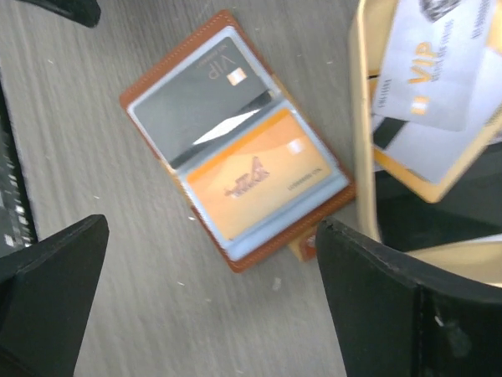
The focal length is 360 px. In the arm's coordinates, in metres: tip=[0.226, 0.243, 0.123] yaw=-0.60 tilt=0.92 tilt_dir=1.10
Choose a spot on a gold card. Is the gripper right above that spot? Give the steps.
Gold card: at (273, 163)
Where the gripper would land: (236, 212)
Gap right in the picture ≈ 0.024 m
Gap up in the picture ≈ 0.032 m
Picture right, in the arm's axes = (cos(yaw), sin(yaw)) = (cos(-0.60), sin(-0.60)) = (0.825, -0.565)
Picture up, in the arm's axes = (-sin(yaw), cos(yaw)) = (0.565, 0.825)
Move = gap right · picture right + gap up · picture up = 0.024 · (0.825, -0.565) + 0.032 · (0.565, 0.825) = (0.038, 0.013) m
Target = tip + move = (0.226, 0.243) + (0.038, 0.013) = (0.264, 0.256) m
Length of the move = √(0.038² + 0.013²) = 0.040 m
Lined up (within 0.02 m)? 0.040 ≥ 0.02, so no
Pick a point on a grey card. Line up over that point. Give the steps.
Grey card: at (201, 98)
Where the gripper would land: (236, 212)
Gap right in the picture ≈ -0.024 m
Gap up in the picture ≈ 0.078 m
Picture right, in the arm's axes = (cos(yaw), sin(yaw)) = (cos(-0.60), sin(-0.60)) = (0.825, -0.565)
Picture up, in the arm's axes = (-sin(yaw), cos(yaw)) = (0.565, 0.825)
Move = gap right · picture right + gap up · picture up = -0.024 · (0.825, -0.565) + 0.078 · (0.565, 0.825) = (0.024, 0.078) m
Target = tip + move = (0.226, 0.243) + (0.024, 0.078) = (0.250, 0.321) m
Length of the move = √(0.024² + 0.078²) = 0.082 m
Lined up already (within 0.02 m)? 0.082 ≥ 0.02, so no
